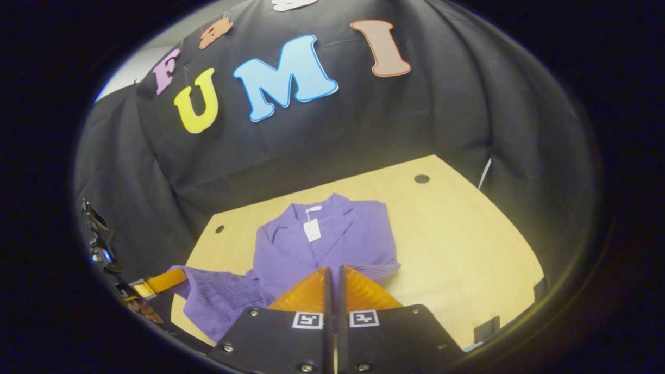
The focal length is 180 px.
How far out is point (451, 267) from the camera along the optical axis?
0.853ft

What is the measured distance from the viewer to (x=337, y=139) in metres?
0.606

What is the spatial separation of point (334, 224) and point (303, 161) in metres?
0.314

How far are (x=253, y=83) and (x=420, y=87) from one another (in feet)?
1.953

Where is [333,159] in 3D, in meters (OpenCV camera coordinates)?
(0.003, -0.120, 0.651)

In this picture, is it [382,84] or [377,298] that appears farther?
[382,84]

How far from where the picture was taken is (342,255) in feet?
1.232

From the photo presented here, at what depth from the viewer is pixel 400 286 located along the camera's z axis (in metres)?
0.270

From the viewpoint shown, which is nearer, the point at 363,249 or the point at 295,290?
the point at 295,290

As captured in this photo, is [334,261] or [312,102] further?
[312,102]

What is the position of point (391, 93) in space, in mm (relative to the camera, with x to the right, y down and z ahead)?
(203, -368, 502)

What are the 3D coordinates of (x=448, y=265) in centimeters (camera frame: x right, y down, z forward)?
(24.0, 18.2, 26.8)

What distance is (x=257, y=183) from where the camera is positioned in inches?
27.94

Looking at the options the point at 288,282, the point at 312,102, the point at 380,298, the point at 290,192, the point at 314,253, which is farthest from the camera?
the point at 290,192

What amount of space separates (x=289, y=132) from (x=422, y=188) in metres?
0.501

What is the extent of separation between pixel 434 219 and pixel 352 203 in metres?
0.245

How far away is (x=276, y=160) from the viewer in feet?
2.134

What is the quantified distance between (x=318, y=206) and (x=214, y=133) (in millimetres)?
552

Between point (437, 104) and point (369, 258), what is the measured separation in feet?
2.075

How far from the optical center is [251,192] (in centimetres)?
73.5

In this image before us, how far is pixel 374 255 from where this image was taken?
1.064ft

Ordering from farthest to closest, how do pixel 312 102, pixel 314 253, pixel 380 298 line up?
pixel 312 102, pixel 314 253, pixel 380 298

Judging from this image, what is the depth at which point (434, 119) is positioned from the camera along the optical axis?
0.541m
